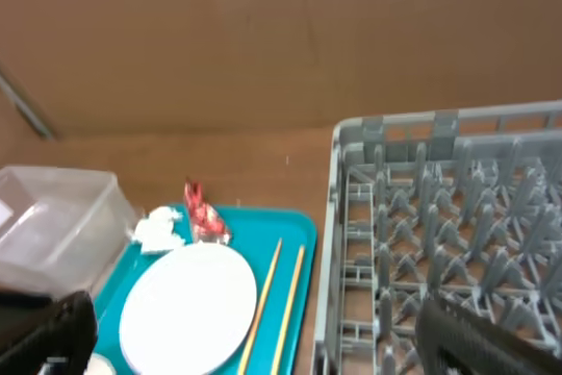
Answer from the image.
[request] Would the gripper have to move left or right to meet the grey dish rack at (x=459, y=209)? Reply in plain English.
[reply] Relative to the gripper, the grey dish rack at (x=459, y=209) is on the right.
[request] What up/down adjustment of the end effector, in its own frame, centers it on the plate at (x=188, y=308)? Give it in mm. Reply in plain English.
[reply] The up/down offset of the plate at (x=188, y=308) from the tool axis, in the gripper's frame, is 269 mm down.
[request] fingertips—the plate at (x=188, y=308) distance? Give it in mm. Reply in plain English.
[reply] From the end effector fingertips to the plate at (x=188, y=308) it is 395 mm.
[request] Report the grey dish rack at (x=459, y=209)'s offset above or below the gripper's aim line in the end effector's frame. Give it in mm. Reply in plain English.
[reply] For the arm to point straight at the grey dish rack at (x=459, y=209), its up/down shift in the gripper frame is 144 mm down.
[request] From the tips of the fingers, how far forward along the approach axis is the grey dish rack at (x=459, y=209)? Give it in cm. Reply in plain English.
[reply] In the gripper's forward direction, the gap from the tips to the grey dish rack at (x=459, y=209) measures 32.7 cm.
